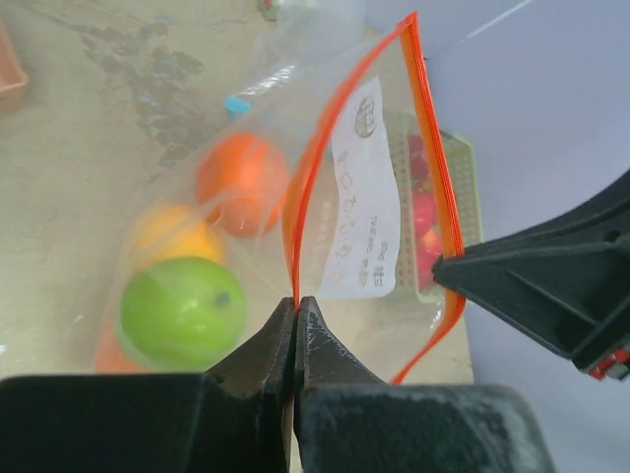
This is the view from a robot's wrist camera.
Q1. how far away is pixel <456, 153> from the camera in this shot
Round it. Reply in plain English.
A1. 0.71 metres, roughly.

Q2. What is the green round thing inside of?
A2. A clear plastic bag with an orange edge.

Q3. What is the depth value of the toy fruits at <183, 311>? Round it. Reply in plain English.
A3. It's 0.22 metres away.

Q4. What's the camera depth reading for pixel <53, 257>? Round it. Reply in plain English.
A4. 0.32 metres from the camera.

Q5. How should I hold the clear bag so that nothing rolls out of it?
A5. By its rim, with the opening facing up.

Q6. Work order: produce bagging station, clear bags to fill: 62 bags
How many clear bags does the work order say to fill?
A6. 62 bags

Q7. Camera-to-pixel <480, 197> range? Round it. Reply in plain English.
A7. That's 0.76 metres.

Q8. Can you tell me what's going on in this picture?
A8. Dark gripper fingers are at the orange rim of a clear plastic bag, with another dark gripper reaching in from the right. Round, fruit-like objects in green, yellow and orange can be seen in or through the bag. Behind it, a pale basket with reddish items sits on a light, worn-looking surface.

